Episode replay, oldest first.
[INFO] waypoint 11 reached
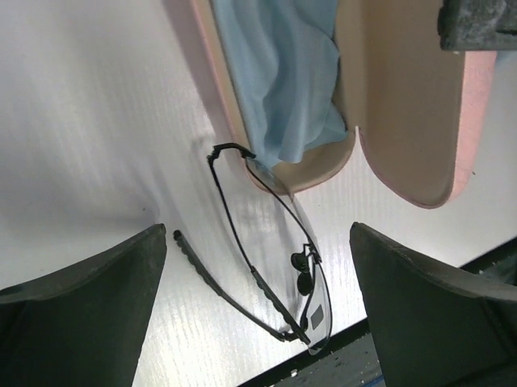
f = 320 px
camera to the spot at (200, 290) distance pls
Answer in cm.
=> Around 18.1 cm.
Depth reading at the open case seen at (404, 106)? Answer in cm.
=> About 12.7 cm from the camera.
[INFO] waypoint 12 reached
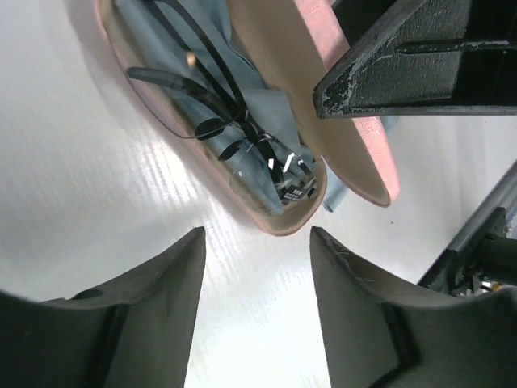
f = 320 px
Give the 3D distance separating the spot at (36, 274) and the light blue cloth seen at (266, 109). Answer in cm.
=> They're about 12.5 cm apart.
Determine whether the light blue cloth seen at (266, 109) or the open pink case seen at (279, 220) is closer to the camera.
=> That would be the light blue cloth.
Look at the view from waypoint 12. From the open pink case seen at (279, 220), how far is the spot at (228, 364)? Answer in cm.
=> approx 9.7 cm
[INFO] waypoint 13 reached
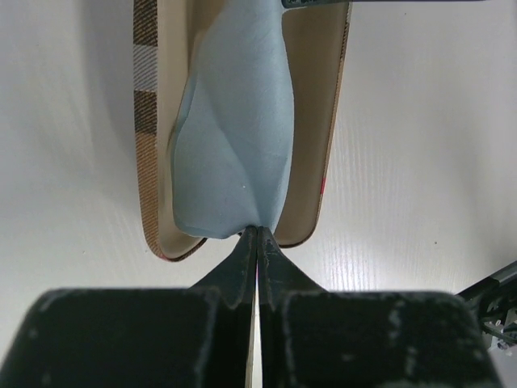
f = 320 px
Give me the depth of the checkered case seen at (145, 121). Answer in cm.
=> 12.8 cm or so.
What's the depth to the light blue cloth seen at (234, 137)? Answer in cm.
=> It's 14.1 cm away.
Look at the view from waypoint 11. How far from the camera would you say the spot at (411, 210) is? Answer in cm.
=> 24.1 cm, roughly.
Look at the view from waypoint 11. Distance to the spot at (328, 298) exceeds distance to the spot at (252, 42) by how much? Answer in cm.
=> Around 9.4 cm, I think.
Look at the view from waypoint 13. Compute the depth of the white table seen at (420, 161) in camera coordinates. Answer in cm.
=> Around 27.1 cm.
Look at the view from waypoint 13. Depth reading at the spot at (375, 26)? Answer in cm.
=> 20.9 cm, roughly.
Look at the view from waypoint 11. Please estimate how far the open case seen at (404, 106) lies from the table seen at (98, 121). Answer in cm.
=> Roughly 12.8 cm in a straight line.
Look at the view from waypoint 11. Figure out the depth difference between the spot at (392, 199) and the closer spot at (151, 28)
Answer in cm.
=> The spot at (392, 199) is farther by 9.7 cm.
